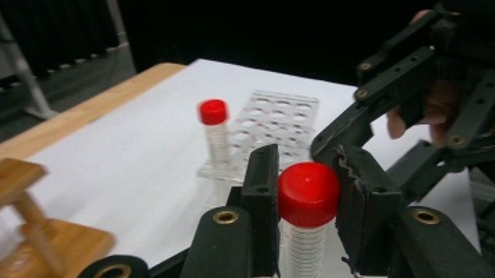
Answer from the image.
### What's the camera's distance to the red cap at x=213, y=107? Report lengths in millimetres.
212 mm

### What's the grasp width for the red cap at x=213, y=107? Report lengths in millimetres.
18 mm

